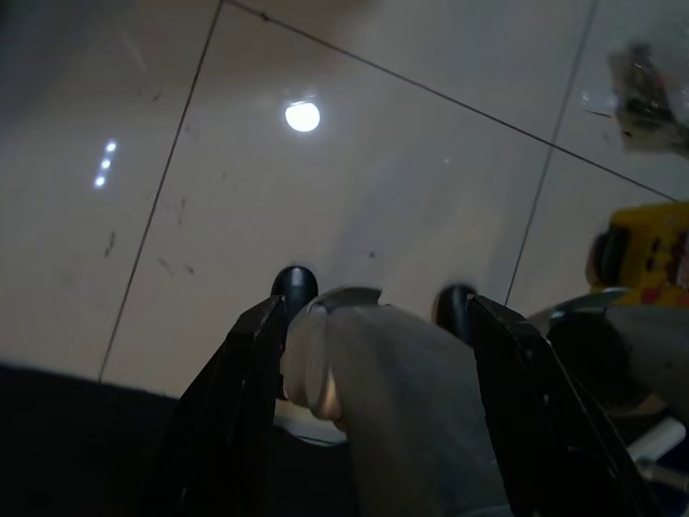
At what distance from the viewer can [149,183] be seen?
574 mm

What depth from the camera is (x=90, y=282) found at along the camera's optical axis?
22.37 inches

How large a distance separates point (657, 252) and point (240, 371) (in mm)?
808

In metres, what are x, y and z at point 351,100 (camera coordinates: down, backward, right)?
(-0.230, -0.622, 0.013)

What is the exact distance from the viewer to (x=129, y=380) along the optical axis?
0.585 meters

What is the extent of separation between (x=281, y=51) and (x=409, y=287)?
0.385m

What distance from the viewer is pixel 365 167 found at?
0.632 meters

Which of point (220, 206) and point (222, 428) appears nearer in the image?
point (222, 428)

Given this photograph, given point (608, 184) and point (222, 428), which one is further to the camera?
point (608, 184)

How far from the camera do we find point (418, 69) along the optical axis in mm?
638

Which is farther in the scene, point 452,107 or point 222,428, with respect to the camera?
point 452,107

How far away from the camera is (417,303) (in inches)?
26.07

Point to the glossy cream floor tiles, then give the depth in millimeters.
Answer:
[354, 182], 631 millimeters

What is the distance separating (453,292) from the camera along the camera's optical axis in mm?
672

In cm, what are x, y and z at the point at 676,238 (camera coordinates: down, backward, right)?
(-3.4, -66.5, 52.2)

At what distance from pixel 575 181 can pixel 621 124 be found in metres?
0.134

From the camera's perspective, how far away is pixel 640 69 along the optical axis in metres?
0.719

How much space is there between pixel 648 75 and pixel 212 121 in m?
0.721
